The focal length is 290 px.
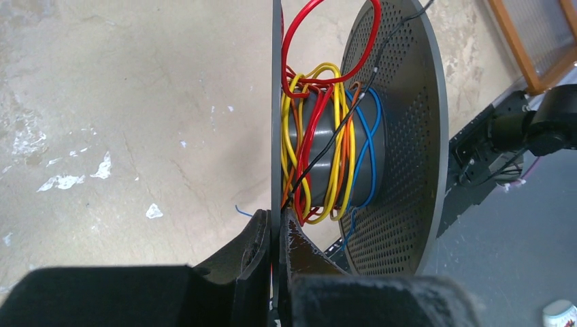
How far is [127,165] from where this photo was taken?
0.325 m

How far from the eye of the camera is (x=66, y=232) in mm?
305

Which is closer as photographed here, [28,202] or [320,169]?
[320,169]

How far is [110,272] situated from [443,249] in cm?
53.1

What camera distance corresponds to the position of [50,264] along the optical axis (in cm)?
30.1

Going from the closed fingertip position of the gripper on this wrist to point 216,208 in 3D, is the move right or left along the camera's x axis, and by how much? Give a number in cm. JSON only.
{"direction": "left", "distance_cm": 8.6}

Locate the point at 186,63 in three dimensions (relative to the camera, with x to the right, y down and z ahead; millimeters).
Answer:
(-126, -122, 345)

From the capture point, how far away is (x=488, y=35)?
51.8 cm

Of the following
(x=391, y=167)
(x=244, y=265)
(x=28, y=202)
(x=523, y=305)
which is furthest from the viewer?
(x=523, y=305)

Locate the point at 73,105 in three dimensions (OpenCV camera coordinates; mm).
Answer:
(-232, -65, 307)

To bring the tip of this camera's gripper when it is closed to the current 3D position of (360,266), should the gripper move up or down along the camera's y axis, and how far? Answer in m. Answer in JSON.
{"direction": "down", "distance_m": 0.037}

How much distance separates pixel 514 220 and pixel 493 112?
0.666ft

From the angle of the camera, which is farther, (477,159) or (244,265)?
(477,159)

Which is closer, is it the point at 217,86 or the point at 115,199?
the point at 115,199

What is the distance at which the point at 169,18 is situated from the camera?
1.111ft

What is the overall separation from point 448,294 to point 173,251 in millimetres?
356

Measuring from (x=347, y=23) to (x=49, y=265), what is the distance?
468 millimetres

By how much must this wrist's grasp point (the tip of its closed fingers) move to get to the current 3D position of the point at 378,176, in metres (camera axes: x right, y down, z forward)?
(0.058, -0.019, 0.022)

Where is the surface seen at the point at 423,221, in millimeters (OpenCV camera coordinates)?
(59, 25, 131)

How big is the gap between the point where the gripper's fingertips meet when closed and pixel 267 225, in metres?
0.033

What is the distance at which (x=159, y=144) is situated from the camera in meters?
0.336

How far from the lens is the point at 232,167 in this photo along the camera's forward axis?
0.365m

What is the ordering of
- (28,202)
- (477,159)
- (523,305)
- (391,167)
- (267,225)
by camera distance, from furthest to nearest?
(523,305), (477,159), (28,202), (391,167), (267,225)

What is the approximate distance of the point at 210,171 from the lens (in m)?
0.356

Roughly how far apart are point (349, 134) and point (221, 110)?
234 mm

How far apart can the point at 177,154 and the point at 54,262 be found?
0.543 feet

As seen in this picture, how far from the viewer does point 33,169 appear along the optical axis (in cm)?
29.5
